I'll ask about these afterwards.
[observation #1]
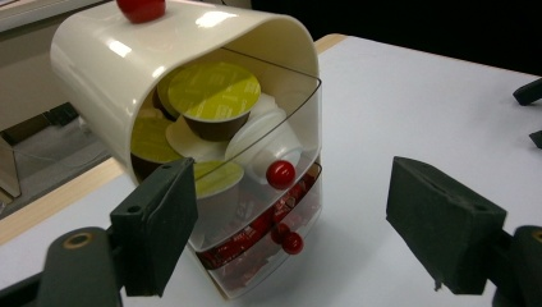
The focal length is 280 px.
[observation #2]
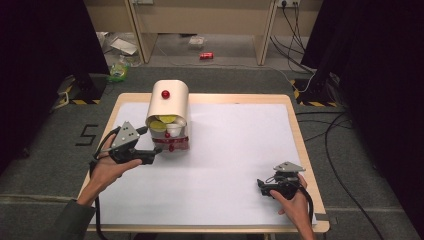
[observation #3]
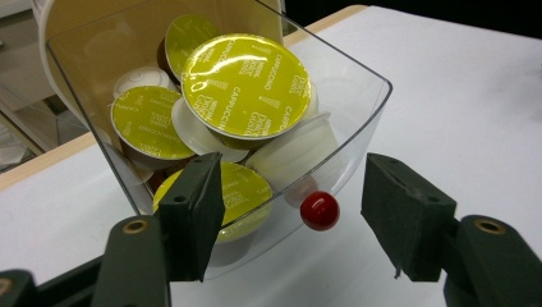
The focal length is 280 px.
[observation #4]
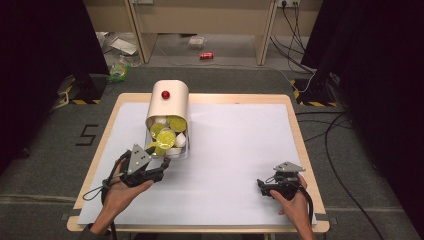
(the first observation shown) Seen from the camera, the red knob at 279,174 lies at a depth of 0.15 m.
